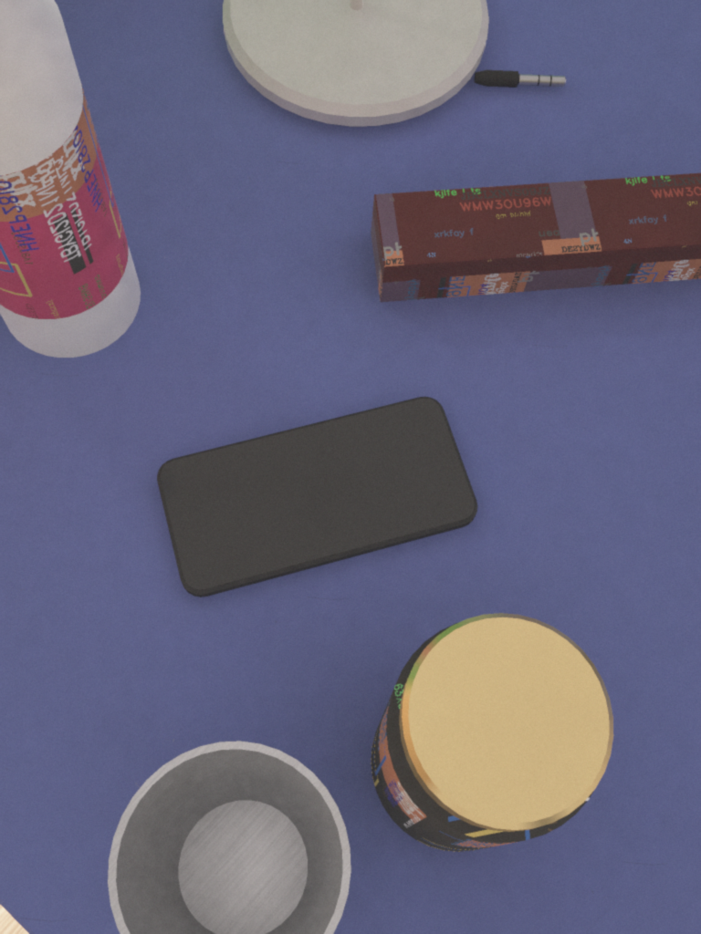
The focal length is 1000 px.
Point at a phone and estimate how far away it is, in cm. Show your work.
Location: (314, 495)
Endpoints: (169, 532), (460, 459)
Size in pixels = sqrt((460 - 169)^2 + (532 - 459)^2) = 300 px
Real size ≈ 15.3 cm
Depth = focal length * real size / size in pixels = 1000 * 15.3 / 300 = 51.0 cm
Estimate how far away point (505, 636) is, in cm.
34.3
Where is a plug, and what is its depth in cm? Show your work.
Location: (516, 79)
Endpoints: (475, 78), (565, 78)
Size in pixels = 565 - 475 = 90 px
Real size ≈ 5.6 cm
Depth = focal length * real size / size in pixels = 1000 * 5.6 / 90 = 62.2 cm
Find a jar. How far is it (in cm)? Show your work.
Location: (492, 734)
Endpoints: (392, 695), (599, 781)
Size in pixels = sqrt((599 - 392)^2 + (781 - 695)^2) = 224 px
Real size ≈ 7.5 cm
Depth = focal length * real size / size in pixels = 1000 * 7.5 / 224 = 33.5 cm
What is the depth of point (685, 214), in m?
0.55
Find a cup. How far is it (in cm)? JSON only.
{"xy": [230, 847], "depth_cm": 44.4}
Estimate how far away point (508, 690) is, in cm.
33.6
